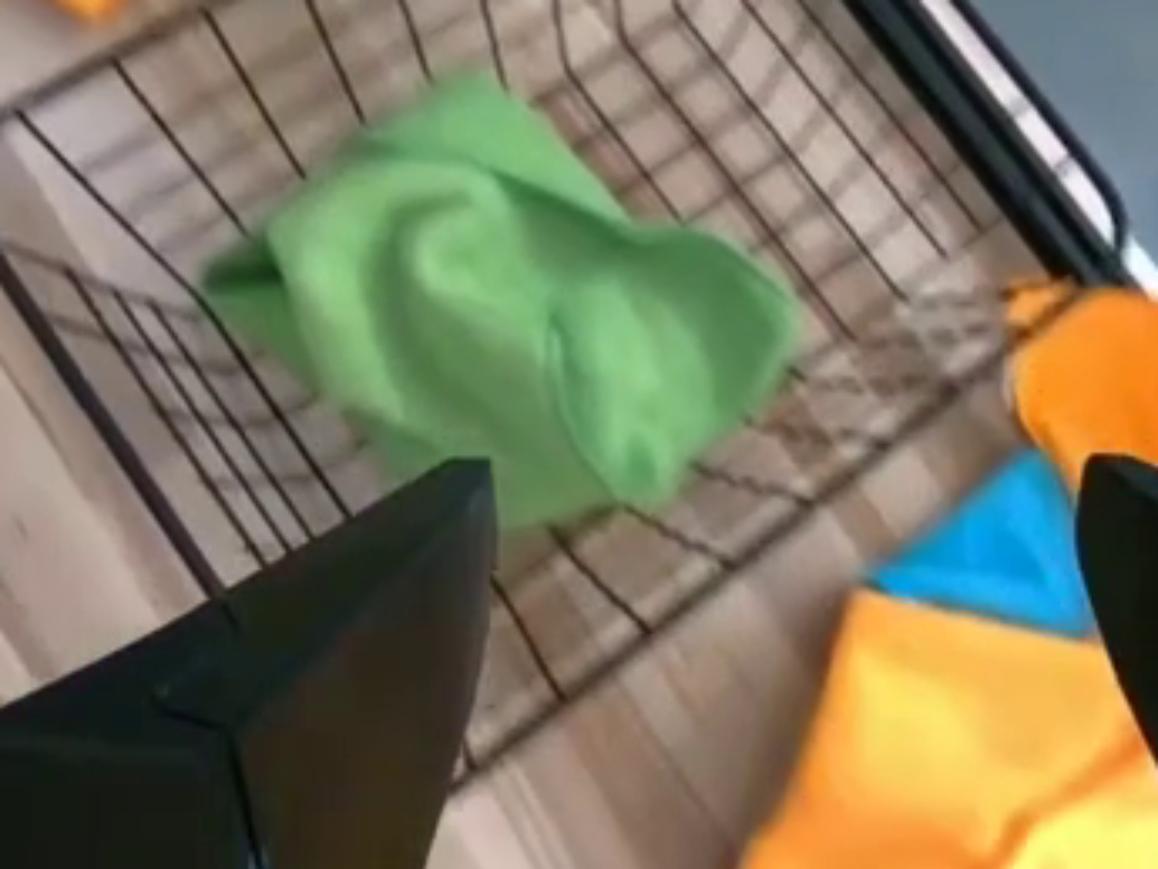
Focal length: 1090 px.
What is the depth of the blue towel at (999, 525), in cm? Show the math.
Actual size ≈ 6.4 cm
Endpoints: (980, 613), (1015, 459)
Size in the image = √((1015 - 980)² + (613 - 459)²) = 158 px
Distance from the camera = focal length × actual size / size in the image = 1090 × 6.4 / 158 = 44.2 cm
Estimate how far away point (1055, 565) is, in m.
0.413
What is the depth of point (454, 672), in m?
0.092
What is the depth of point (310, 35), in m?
0.444
